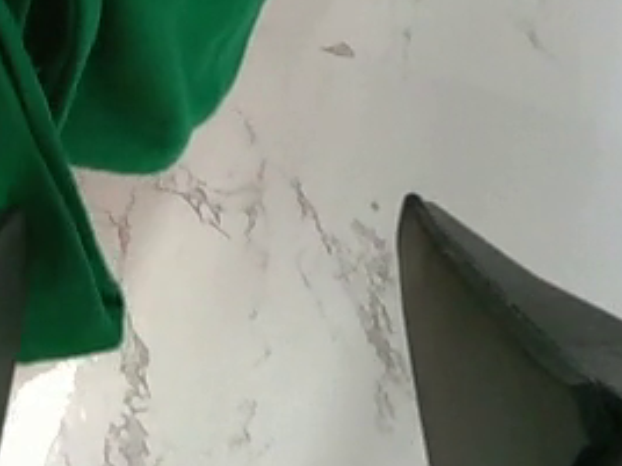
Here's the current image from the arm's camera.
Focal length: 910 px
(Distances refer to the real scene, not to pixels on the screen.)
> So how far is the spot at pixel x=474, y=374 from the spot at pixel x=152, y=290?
Just about 253 mm.
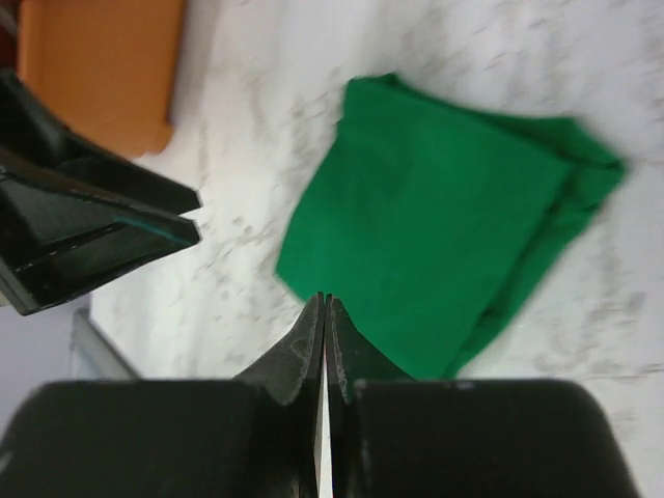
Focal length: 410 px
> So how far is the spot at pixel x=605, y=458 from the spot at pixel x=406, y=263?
Just about 269 mm.
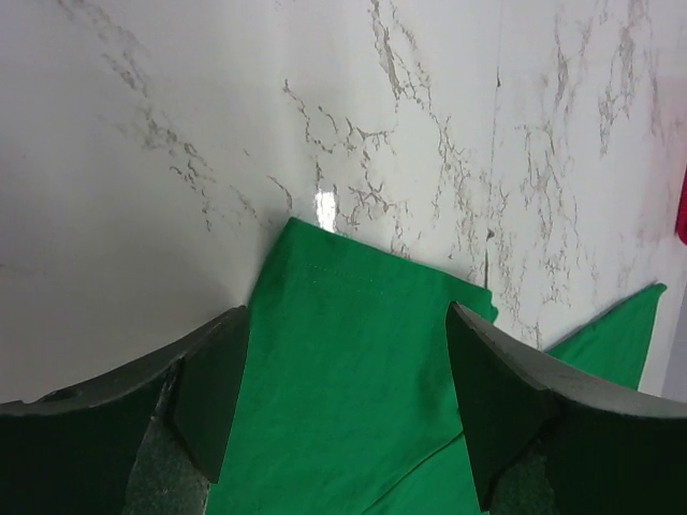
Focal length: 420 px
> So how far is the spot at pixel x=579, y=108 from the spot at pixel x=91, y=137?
Just about 290 mm.
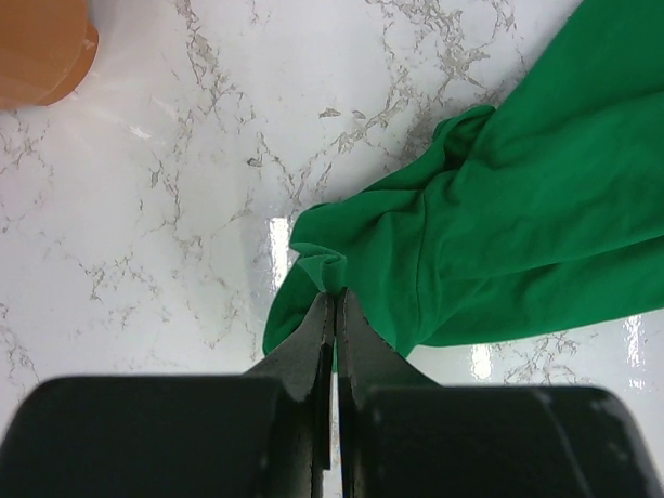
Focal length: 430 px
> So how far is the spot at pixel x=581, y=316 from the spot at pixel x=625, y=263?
Just about 45 mm.
